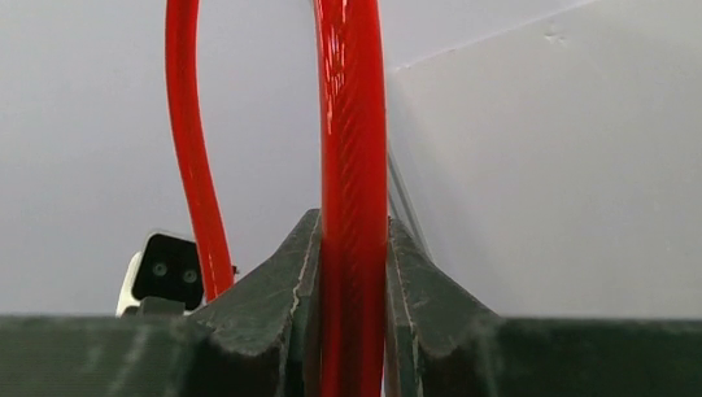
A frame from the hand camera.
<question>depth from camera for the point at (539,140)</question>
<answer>0.71 meters</answer>
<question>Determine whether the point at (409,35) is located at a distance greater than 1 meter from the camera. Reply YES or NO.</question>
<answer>NO</answer>
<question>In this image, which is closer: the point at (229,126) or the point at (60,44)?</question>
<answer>the point at (60,44)</answer>
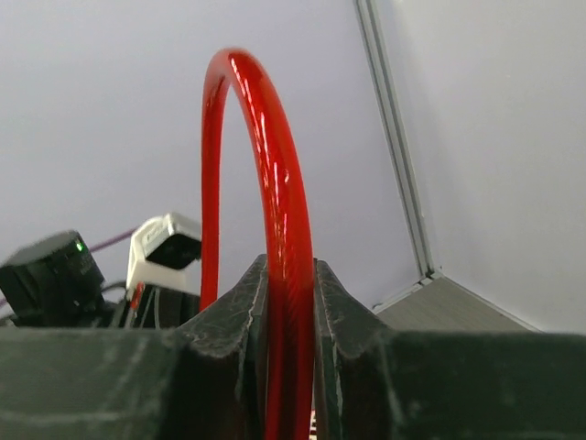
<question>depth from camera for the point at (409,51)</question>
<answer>0.71 meters</answer>
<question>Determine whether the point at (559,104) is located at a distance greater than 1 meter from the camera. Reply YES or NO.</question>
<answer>NO</answer>
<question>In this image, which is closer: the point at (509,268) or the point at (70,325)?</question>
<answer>the point at (70,325)</answer>
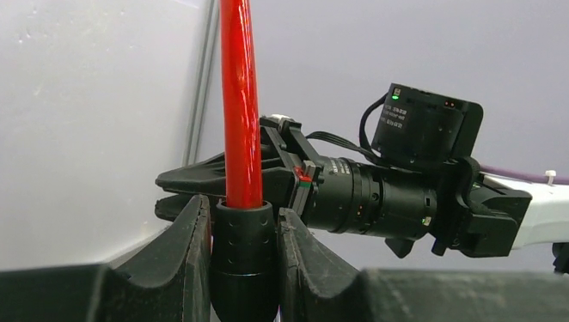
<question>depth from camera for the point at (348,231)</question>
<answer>0.28 meters</answer>
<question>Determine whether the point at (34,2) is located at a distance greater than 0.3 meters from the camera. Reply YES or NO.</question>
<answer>YES</answer>
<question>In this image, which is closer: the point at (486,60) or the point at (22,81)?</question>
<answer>the point at (22,81)</answer>
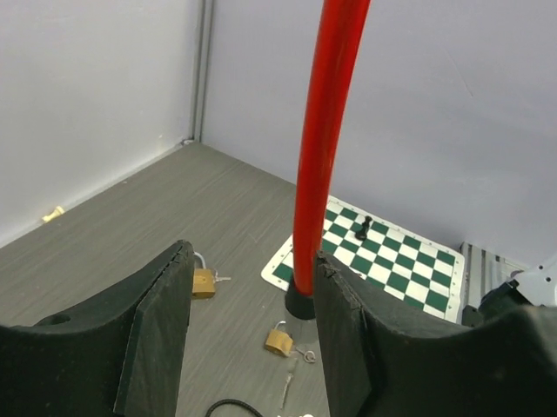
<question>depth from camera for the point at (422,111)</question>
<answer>0.78 meters</answer>
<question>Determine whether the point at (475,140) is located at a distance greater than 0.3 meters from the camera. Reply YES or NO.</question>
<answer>YES</answer>
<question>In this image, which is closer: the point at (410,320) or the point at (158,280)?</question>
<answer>the point at (410,320)</answer>
